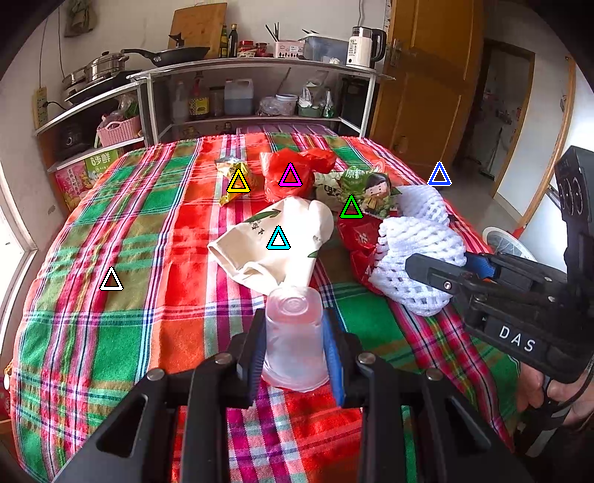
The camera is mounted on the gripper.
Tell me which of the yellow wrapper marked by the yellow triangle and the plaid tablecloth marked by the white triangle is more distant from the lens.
the yellow wrapper
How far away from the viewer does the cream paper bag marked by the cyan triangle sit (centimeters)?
approximately 17.7cm
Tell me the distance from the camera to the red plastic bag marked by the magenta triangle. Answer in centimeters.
approximately 15.6cm
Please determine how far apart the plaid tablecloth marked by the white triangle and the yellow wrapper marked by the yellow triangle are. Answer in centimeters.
approximately 15.9cm
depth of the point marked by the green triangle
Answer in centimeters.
approximately 19.7cm
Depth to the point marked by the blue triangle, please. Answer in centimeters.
approximately 138.5cm
